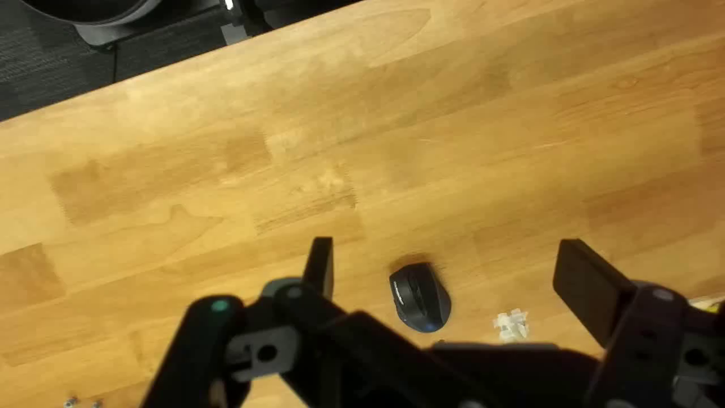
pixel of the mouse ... (421,297)
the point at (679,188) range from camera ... 52.4cm
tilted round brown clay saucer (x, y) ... not found
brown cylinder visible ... N
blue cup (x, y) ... not in frame
